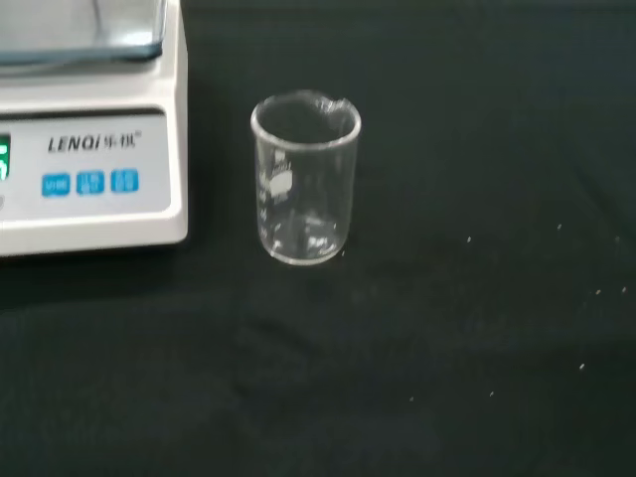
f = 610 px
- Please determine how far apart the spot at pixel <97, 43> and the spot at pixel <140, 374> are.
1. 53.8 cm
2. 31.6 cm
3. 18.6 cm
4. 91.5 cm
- 3.
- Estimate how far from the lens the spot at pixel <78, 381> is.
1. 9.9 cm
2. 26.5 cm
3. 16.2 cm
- 2.
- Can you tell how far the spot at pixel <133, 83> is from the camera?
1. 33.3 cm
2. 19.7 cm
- 1.
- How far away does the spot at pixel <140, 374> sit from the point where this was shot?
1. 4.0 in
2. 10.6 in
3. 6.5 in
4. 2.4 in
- 2.
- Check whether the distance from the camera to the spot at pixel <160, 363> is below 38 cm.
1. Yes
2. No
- 1.
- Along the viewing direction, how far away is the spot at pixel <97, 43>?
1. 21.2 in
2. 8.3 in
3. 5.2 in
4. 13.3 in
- 4.
